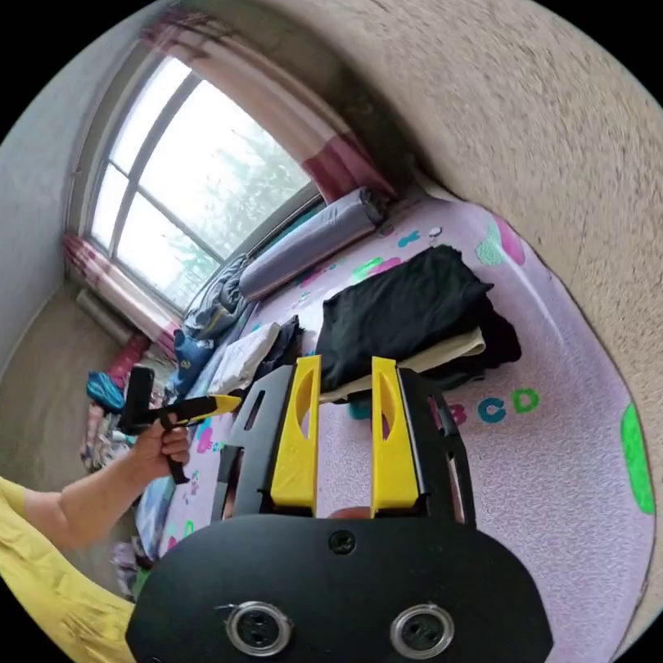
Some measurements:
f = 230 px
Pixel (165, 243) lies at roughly 2.097 meters from the camera.
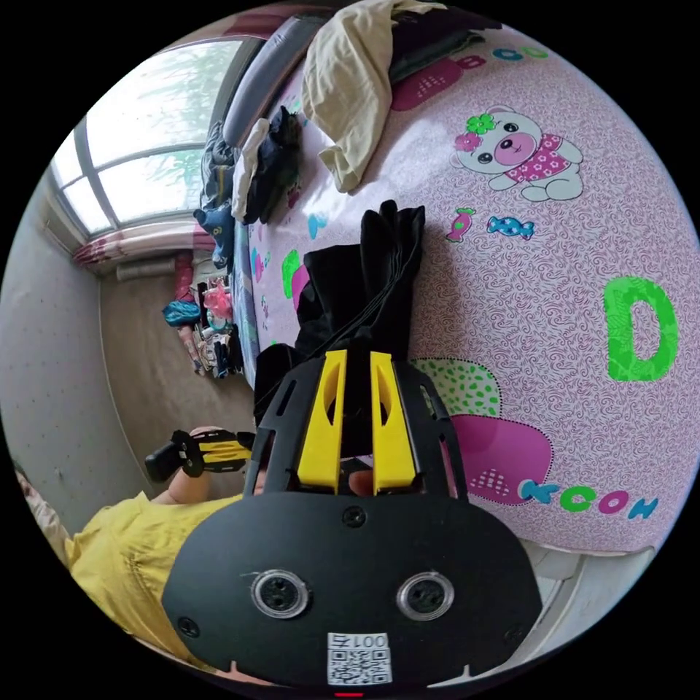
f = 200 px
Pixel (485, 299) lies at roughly 0.182 meters from the camera.
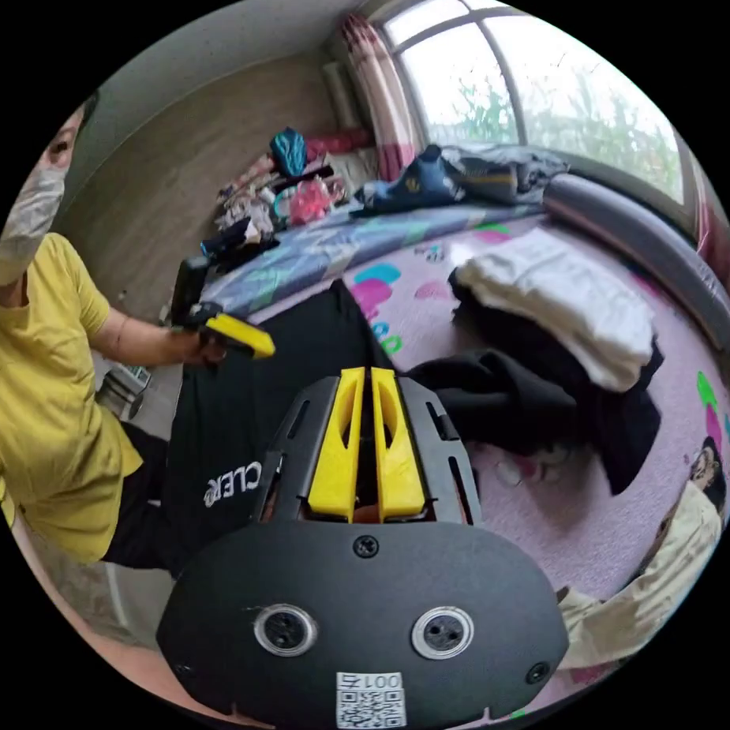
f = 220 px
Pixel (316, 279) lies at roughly 0.711 meters from the camera.
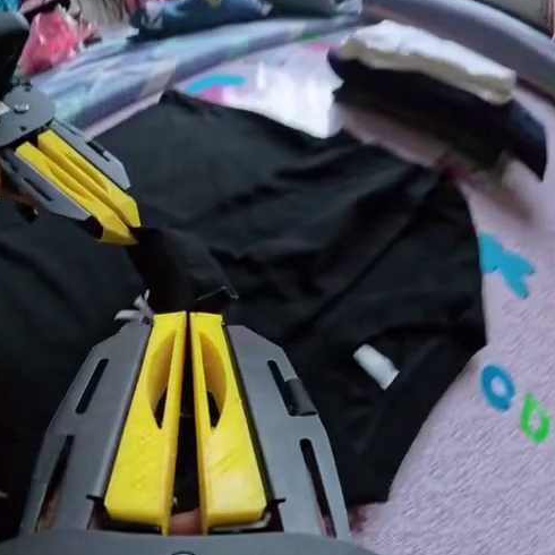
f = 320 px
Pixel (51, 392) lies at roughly 0.252 meters from the camera.
